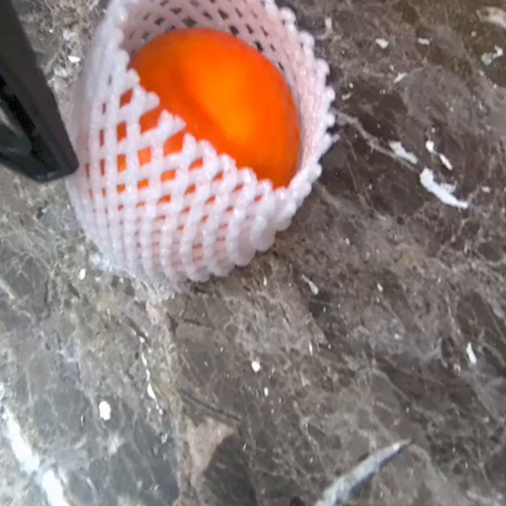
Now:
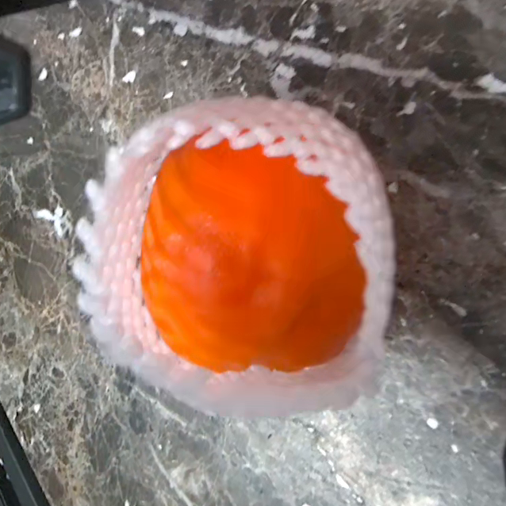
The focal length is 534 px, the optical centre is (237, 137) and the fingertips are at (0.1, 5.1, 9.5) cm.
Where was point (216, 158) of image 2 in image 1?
[219, 38]
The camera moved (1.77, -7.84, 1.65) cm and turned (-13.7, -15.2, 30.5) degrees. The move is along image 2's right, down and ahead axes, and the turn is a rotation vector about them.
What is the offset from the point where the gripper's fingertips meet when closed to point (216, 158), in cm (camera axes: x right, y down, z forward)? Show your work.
In image 1: (219, 38)
Lens distortion: small
Corrected for the turn = (219, 38) rotated by (13.7, 15.2, -30.5) degrees = (272, -113)
Disparity in y = -113 - 158 = -271 px
Pixels from centre = -113 - 137 = -250 px
Depth = (focal length × move down - pixels from centre × move ahead) / disparity = (534 × (-7.84) - (-250) × 1.65) / (-271) = (-4186.56 - (-412.5)) / (-271) = -3774.06 / (-271) = 13.9 cm
Right of the camera = (x - centre x) × depth / focal length = (216 - 237) × 13.9 / 534 = -0.5 cm
Down from the camera = (y - centre y) × depth / focal length = (158 - 137) × 13.9 / 534 = 0.5 cm
Offset = (right, down, depth) - fingertips = (-0.5, 0.5, 13.9) - (0.1, 5.1, 9.5) = (-0.6, -4.6, 4.4) cm
Would closing now pinch that exact spot? no
